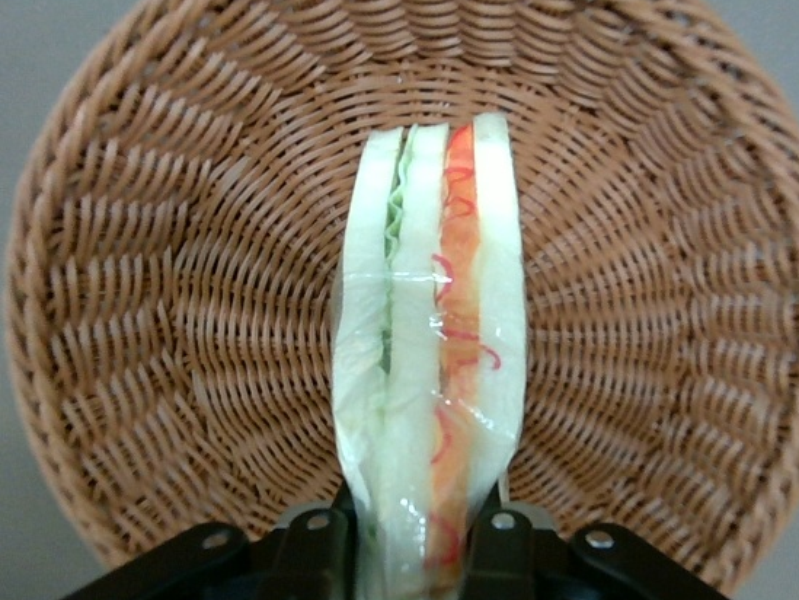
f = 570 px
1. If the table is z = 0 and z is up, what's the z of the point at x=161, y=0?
Approximately 0.056 m
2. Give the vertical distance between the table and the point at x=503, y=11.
Approximately 0.038 m
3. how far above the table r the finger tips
Approximately 0.093 m
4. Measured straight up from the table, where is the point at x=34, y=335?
Approximately 0.055 m
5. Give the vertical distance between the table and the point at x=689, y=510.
Approximately 0.039 m
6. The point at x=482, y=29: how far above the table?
Approximately 0.029 m
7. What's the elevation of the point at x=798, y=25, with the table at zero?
Approximately 0.000 m
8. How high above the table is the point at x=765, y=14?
Approximately 0.000 m
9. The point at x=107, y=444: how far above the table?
Approximately 0.041 m
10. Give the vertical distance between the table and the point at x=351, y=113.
Approximately 0.015 m
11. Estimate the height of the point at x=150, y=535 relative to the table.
Approximately 0.044 m
